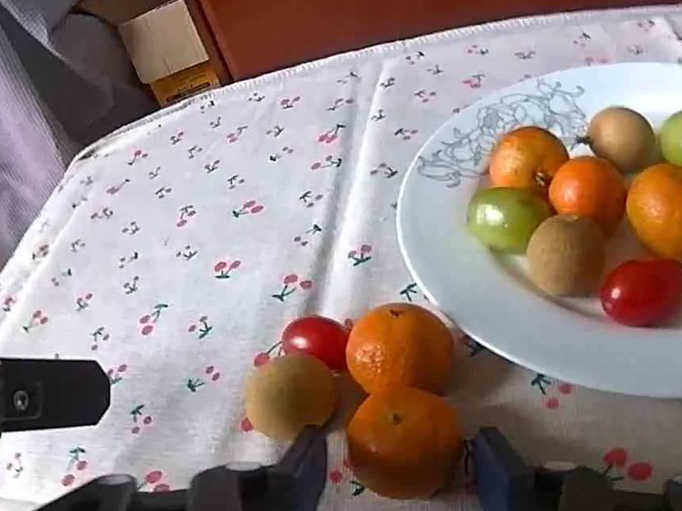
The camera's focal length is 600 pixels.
Input: Would a gripper nudging the red tomato near (643, 291) straight to the image's closest side edge push it left or right? Return JSON.
Output: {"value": "right"}
Input: Measured horizontally, which side edge of the photo is a shorter distance from the red tomato near (643, 291): right or left? Return JSON.
Output: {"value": "right"}
